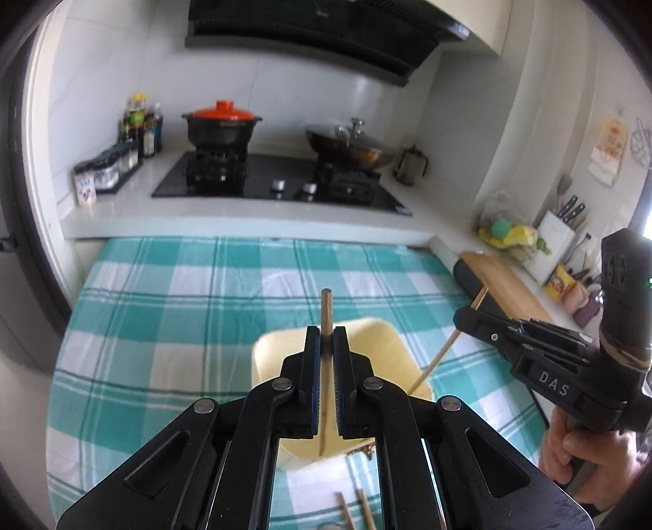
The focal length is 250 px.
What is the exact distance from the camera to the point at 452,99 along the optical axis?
0.79 meters

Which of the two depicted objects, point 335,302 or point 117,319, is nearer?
point 117,319

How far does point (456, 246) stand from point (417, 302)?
0.28 metres

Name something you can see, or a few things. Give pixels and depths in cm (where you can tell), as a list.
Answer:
- red-lidded pot (222, 122): 54.8 cm
- wooden chopstick (325, 310)
- lidded wok (351, 143)
- black hob (277, 175)
- pale yellow square container (383, 347): 27.6 cm

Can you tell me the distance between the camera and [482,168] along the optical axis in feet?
2.38

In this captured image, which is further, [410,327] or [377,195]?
[377,195]

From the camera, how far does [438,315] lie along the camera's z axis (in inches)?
19.99

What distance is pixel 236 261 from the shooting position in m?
0.48

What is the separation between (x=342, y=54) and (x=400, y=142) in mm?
529

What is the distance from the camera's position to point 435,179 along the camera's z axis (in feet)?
3.16

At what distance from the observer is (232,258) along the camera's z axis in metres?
0.49

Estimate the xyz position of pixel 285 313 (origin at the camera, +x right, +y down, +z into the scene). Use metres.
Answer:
(-0.065, 0.073, 0.419)

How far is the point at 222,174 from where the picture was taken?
63.9 cm

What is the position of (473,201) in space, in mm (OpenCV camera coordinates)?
(551, -253, 784)

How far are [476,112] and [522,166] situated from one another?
275mm

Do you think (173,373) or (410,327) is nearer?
(173,373)

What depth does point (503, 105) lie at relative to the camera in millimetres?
576

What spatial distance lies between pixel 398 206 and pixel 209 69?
88.3 cm
